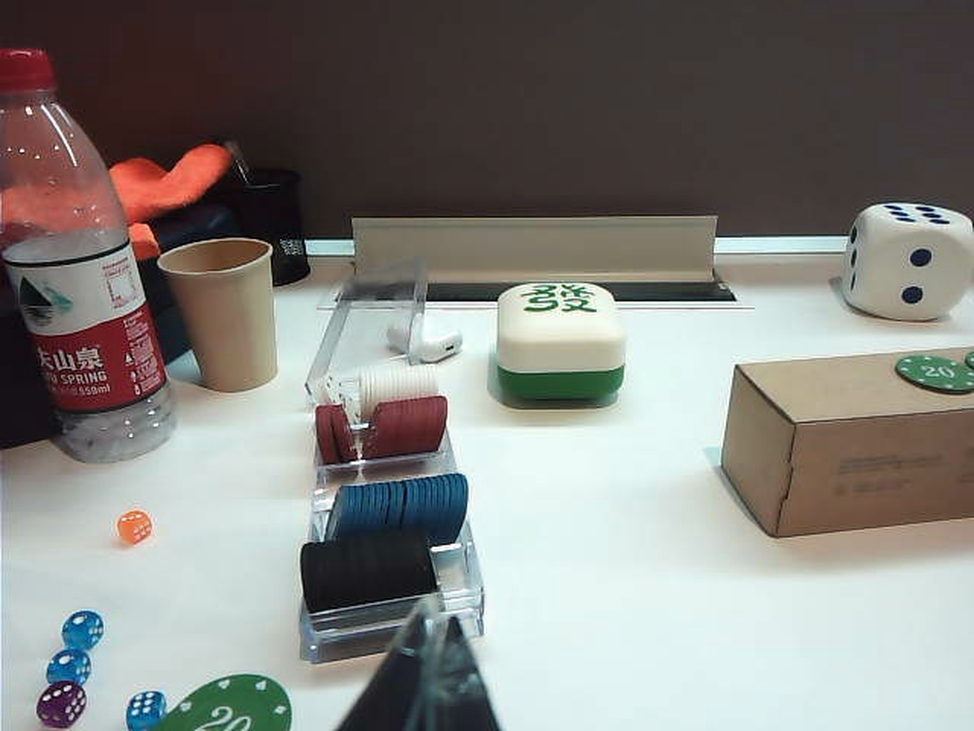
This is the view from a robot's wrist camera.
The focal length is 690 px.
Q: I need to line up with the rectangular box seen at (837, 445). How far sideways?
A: right 16.8 centimeters
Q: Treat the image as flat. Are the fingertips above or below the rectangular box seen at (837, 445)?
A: below
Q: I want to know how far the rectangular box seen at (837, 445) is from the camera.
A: 33.0 centimeters
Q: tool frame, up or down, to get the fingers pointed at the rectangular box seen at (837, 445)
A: down
